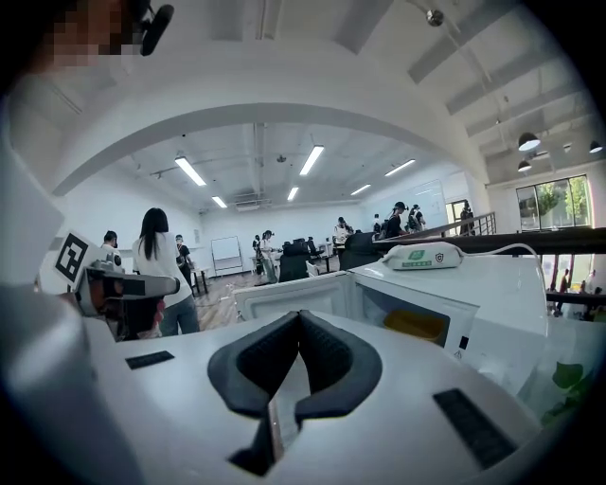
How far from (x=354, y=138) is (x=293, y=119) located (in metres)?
3.287

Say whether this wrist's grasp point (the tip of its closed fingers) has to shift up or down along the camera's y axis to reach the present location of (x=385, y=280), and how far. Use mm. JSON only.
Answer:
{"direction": "down", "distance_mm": 38}

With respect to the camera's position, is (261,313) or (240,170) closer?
(261,313)

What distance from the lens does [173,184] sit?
10.502 ft

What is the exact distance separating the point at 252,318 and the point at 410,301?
1.326ft

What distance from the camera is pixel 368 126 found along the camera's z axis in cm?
116.7

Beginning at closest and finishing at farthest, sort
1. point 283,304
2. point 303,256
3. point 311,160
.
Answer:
point 283,304, point 303,256, point 311,160

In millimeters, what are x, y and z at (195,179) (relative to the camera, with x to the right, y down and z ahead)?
(-2316, -1314, 2569)

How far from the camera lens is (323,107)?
0.916 m

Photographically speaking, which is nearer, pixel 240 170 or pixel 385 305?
pixel 385 305

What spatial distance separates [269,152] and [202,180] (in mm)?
1865

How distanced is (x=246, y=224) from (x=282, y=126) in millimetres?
3982

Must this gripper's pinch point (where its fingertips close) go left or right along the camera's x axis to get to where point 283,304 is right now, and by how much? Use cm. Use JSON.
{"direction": "left", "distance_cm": 4.6}

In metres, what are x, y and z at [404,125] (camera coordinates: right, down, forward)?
(1.183, -1.312, 1.165)

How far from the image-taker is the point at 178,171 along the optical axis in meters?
2.817

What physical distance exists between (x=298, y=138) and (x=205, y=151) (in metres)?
2.257

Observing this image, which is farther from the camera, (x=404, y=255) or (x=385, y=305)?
(x=385, y=305)

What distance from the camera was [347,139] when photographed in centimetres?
339.3

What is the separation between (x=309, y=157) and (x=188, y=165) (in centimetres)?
239.6

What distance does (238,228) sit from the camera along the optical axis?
5598 mm

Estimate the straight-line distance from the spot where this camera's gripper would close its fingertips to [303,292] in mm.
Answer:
313

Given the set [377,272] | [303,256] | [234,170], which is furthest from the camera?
[234,170]

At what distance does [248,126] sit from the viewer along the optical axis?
2.260m

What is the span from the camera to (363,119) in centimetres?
107.0

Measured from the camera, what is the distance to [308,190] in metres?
5.886

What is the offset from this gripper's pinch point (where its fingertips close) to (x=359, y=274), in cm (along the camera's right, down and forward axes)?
(16.9, 4.4, 27.3)

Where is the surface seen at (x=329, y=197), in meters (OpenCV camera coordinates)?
(1.225, -1.829, 5.996)
